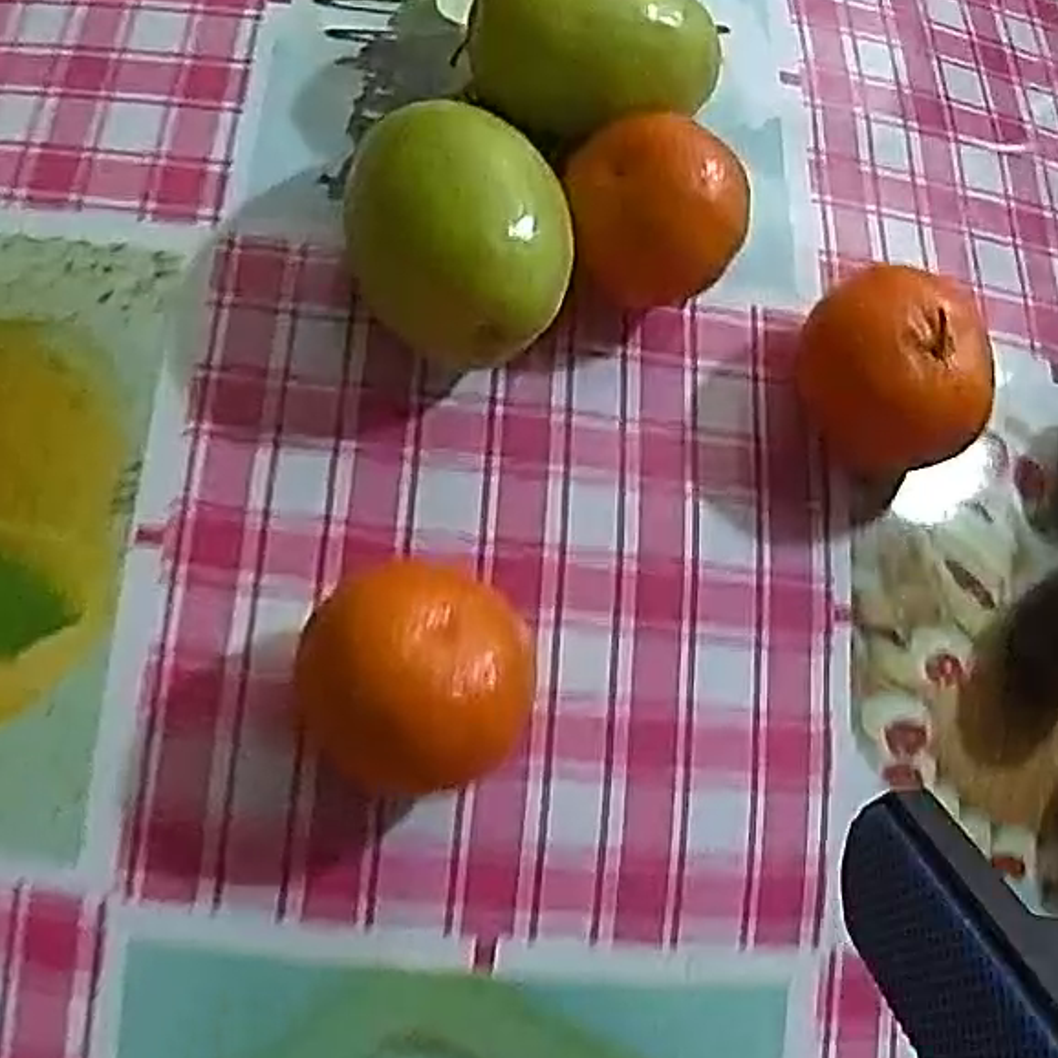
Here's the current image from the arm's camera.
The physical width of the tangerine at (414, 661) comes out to 35 millimeters.
